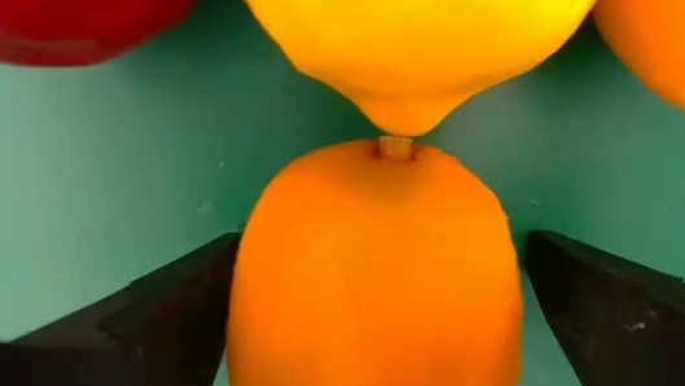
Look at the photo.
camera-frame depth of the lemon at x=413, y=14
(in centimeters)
5.7 cm
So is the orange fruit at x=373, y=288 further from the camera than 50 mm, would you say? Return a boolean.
true
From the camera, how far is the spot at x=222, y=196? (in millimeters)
122 mm
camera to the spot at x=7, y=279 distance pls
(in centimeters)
13.1 cm
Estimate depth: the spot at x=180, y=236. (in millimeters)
126 mm
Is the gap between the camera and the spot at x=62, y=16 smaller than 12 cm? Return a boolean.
true
